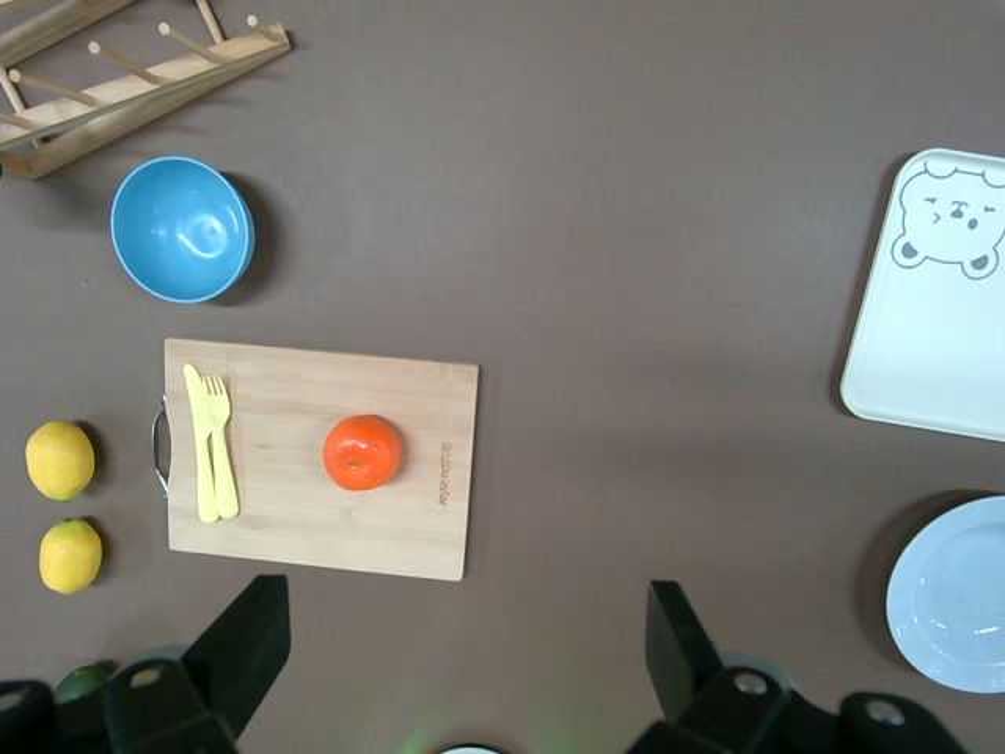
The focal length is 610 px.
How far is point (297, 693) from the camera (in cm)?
70.8
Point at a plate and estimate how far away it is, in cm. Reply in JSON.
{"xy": [947, 581], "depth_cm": 64.4}
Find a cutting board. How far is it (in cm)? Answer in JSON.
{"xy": [402, 527], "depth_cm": 65.6}
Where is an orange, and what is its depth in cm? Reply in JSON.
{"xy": [361, 454], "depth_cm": 58.3}
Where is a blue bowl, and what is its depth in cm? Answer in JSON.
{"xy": [182, 228], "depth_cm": 60.2}
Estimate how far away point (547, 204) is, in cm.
60.1
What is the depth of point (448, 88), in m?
0.585
